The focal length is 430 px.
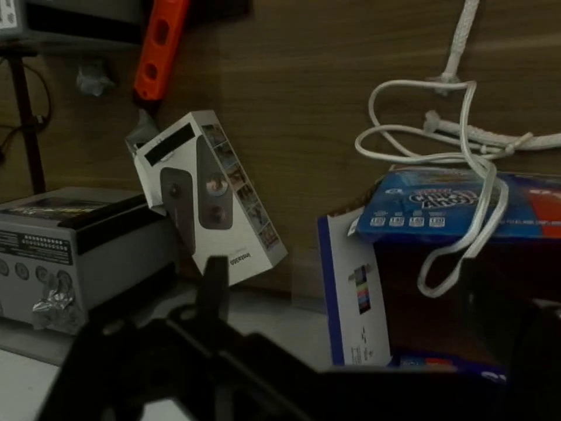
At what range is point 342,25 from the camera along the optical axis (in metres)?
0.516

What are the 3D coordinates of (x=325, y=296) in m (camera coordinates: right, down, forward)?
(0.037, 0.071, 0.355)

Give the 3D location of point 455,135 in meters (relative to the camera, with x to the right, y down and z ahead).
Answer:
(0.201, -0.086, 0.503)

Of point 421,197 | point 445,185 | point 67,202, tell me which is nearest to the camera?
point 421,197

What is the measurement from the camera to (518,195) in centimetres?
35.6

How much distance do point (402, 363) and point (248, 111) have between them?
0.369m

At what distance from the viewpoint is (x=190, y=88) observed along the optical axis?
24.18 inches

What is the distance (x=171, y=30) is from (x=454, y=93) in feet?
1.197

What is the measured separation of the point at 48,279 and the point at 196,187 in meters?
0.216

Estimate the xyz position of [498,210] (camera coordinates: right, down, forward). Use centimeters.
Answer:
(14.6, 0.0, 29.5)

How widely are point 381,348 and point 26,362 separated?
43.0 cm

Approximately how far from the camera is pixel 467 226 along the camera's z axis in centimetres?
30.6

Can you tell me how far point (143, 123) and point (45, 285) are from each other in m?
0.265

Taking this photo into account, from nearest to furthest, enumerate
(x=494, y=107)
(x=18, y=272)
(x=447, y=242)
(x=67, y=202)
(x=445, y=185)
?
(x=447, y=242), (x=445, y=185), (x=494, y=107), (x=18, y=272), (x=67, y=202)

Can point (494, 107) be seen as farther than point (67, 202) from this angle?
No

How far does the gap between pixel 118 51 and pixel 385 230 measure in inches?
20.46

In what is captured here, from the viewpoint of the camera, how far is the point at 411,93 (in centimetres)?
50.7

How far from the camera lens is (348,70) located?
20.74 inches

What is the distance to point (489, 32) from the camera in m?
0.463

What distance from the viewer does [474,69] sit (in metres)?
0.477

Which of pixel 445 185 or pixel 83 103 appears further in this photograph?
pixel 83 103

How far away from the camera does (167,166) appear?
23.12 inches
